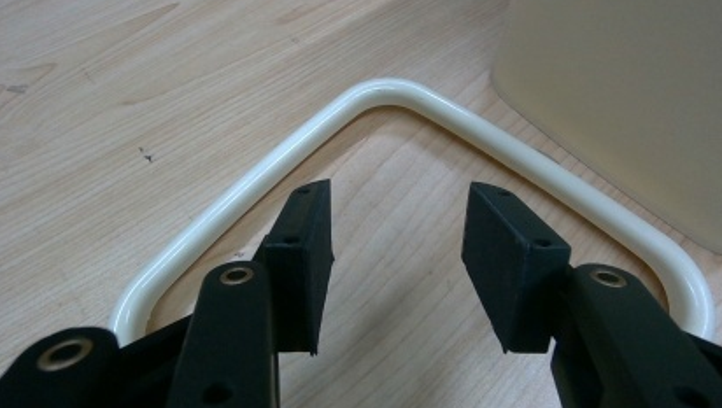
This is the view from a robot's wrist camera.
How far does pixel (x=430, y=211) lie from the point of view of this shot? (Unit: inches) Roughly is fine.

6 in.

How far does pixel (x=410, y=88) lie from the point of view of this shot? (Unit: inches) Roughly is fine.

7 in.

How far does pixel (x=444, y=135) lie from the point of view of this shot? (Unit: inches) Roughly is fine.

7 in.

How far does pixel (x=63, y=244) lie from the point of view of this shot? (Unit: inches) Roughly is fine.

6 in.

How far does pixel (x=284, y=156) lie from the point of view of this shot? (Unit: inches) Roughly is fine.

6 in.

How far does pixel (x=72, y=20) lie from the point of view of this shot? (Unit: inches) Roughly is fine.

8 in.

